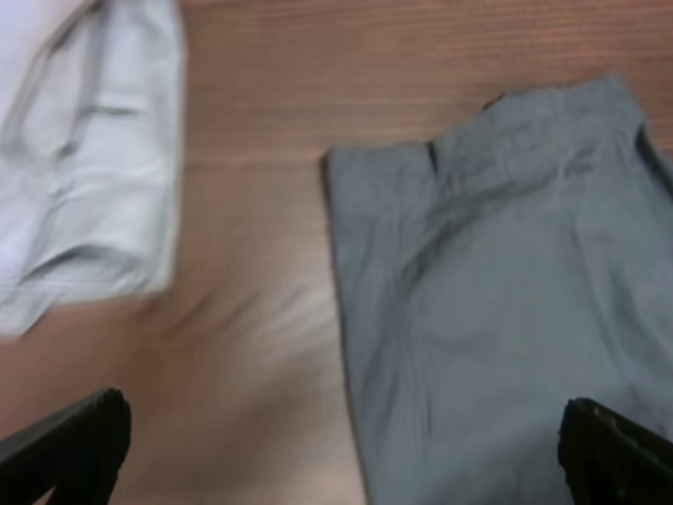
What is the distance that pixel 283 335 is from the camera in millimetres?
303

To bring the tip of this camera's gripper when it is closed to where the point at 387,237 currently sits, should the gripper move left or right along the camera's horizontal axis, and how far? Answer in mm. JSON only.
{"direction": "right", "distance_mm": 35}

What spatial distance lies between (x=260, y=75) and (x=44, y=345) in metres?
0.229

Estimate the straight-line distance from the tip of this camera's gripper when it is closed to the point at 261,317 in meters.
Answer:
0.214

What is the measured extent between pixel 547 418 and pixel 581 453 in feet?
0.871

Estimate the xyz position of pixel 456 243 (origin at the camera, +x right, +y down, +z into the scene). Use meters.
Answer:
(0.087, -0.007, 0.330)

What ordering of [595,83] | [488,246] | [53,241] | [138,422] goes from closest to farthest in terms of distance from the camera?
[53,241] < [138,422] < [488,246] < [595,83]

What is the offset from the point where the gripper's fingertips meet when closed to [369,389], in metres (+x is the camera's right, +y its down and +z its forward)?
(0.021, 0.058, 0.209)

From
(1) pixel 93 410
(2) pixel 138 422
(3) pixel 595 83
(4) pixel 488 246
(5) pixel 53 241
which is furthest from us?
(3) pixel 595 83

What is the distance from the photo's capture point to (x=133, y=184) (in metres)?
0.268

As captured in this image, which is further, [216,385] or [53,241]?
[216,385]

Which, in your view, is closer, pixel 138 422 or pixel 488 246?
pixel 138 422

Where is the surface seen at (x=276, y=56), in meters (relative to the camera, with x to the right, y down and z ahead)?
(-0.044, -0.144, 0.335)

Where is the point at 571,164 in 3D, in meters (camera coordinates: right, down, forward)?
(0.185, -0.069, 0.353)

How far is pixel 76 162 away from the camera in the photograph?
10.43 inches

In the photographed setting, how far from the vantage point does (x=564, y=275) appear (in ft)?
1.105

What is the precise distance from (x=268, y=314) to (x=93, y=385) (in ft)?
0.377

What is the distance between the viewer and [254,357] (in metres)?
0.299

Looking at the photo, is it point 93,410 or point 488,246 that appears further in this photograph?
point 488,246

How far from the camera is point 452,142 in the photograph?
0.342 m

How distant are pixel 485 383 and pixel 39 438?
0.966ft

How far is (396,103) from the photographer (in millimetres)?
342

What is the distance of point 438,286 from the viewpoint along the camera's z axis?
323mm

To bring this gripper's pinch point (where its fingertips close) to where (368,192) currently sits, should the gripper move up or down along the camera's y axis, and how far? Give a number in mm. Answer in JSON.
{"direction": "up", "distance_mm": 77}

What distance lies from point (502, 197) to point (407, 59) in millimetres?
128

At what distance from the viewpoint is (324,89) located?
33.6 centimetres

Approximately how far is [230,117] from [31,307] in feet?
0.569
